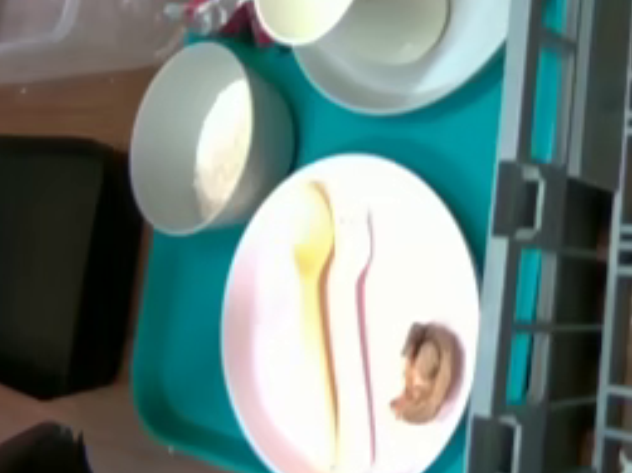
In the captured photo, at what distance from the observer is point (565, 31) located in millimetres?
323

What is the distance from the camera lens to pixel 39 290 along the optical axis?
0.716m

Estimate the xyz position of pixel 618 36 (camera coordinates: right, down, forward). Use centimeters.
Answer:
(13.3, -8.8, 34.0)

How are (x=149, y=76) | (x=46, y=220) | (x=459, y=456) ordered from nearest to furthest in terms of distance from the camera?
(x=459, y=456), (x=149, y=76), (x=46, y=220)

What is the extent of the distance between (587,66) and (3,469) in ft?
0.960

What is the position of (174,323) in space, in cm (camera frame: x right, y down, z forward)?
(-9.2, 5.8, 58.9)

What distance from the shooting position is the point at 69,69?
26.35 inches

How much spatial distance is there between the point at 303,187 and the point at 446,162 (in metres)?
0.092

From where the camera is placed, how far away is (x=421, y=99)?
0.447 meters

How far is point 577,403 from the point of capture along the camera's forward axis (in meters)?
0.339

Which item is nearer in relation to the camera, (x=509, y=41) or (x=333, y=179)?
(x=509, y=41)

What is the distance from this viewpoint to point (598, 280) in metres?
0.348

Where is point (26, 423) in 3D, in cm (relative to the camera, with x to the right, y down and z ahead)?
(-22.2, 14.6, 71.0)

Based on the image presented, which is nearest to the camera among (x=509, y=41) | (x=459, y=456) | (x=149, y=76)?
(x=509, y=41)

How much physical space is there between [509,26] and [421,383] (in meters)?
0.193

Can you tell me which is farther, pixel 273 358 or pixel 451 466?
pixel 273 358

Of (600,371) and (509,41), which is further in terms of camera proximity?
(600,371)

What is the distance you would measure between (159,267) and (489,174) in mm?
266

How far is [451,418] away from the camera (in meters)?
0.405

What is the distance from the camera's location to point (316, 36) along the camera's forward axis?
39.4cm

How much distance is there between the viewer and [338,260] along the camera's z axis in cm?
48.3

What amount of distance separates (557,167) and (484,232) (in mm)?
105

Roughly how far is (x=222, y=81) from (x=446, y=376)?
0.258 meters
